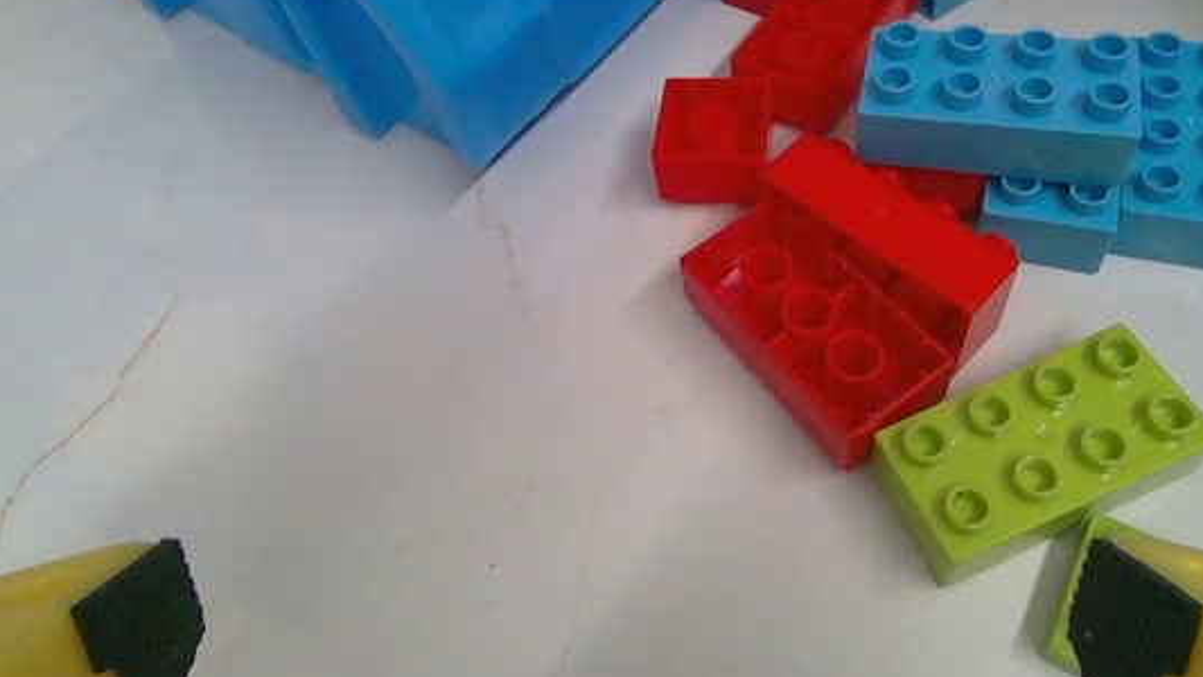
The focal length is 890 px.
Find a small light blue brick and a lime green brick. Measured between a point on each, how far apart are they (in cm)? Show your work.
Small light blue brick: pixel (1034, 104), depth ~ 20.5 cm
Lime green brick: pixel (989, 472), depth ~ 18.6 cm
Difference in the image plane ~ 8.3 cm
Depth difference = 20.5 - 18.6 = 1.9 cm
Total distance = sqrt(difference in the image plane**2 + depth difference**2) = sqrt(8.3**2 + 1.9**2) = 8.5 cm
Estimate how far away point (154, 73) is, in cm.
34.8
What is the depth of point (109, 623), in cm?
8.1
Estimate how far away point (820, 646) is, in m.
0.190
